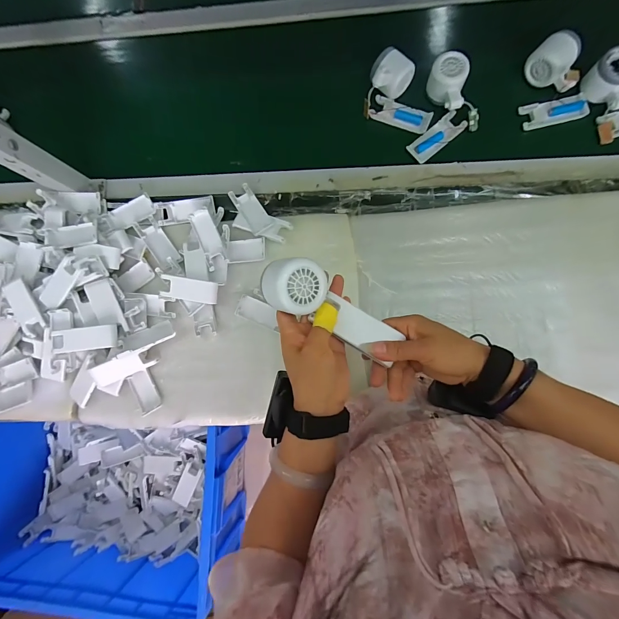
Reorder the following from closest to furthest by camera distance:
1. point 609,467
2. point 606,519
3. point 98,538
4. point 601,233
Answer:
point 606,519 < point 609,467 < point 601,233 < point 98,538

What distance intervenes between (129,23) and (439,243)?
2.558ft

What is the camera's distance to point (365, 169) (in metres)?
0.557

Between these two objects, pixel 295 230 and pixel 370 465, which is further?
pixel 295 230

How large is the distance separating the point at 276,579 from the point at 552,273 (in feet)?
1.799

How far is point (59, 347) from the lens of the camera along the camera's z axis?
0.521 m

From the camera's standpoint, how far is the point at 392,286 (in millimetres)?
536

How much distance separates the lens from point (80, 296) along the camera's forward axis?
0.526 m

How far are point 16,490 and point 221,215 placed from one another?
2.567 feet

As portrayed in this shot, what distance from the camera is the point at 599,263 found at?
0.484 metres

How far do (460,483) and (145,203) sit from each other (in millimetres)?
615

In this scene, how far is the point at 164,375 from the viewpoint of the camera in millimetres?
553

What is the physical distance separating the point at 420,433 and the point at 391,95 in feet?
1.817

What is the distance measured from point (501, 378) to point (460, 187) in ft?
1.176

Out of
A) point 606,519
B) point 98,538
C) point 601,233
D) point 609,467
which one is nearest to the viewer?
point 606,519

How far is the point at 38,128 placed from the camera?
0.709 meters

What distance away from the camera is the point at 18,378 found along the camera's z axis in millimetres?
571

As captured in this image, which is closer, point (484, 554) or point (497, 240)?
point (484, 554)

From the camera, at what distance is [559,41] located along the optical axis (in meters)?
0.491

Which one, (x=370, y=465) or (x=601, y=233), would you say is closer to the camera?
(x=370, y=465)

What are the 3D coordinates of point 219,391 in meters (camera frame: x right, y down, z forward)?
(-0.155, 0.142, 0.546)

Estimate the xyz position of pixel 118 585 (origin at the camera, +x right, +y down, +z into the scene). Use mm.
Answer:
(-387, 559, 640)

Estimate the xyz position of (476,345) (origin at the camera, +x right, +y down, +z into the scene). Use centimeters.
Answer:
(16.8, 3.6, 31.6)
